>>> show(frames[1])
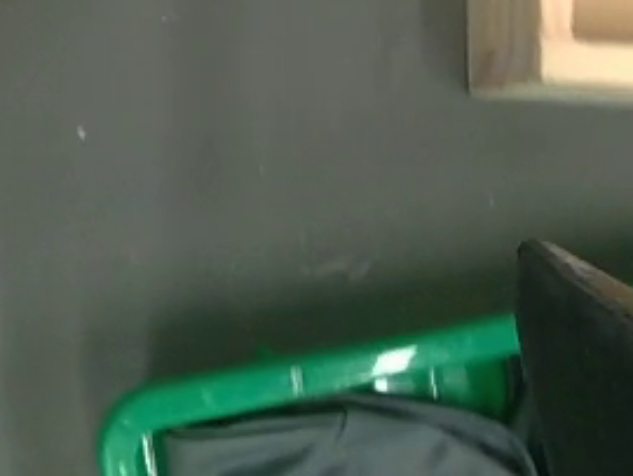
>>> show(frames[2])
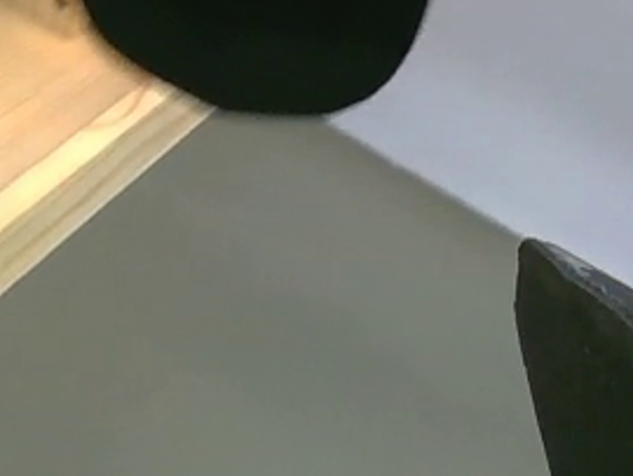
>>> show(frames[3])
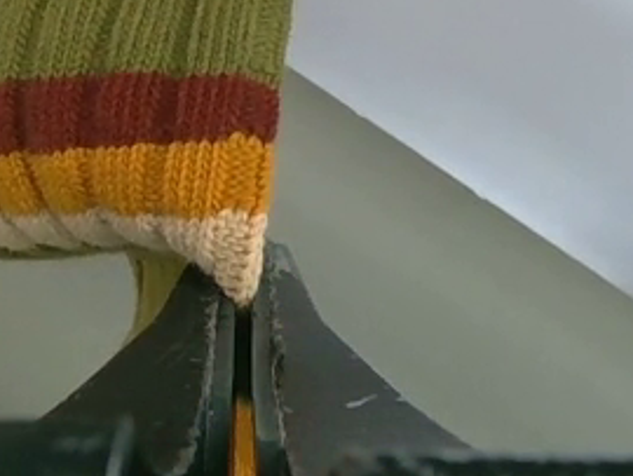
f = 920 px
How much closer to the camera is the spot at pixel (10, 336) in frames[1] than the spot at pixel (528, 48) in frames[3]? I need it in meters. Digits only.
0.26
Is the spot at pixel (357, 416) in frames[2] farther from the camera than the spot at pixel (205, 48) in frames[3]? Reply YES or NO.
YES
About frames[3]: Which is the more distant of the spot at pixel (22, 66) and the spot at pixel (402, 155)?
spot at pixel (402, 155)
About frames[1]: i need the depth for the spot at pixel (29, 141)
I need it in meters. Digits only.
0.31
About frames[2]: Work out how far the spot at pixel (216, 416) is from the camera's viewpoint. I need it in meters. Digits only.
0.42
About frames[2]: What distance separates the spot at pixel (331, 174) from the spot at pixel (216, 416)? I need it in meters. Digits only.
0.18
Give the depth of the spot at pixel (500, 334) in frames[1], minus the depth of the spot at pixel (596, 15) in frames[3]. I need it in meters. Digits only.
-0.24
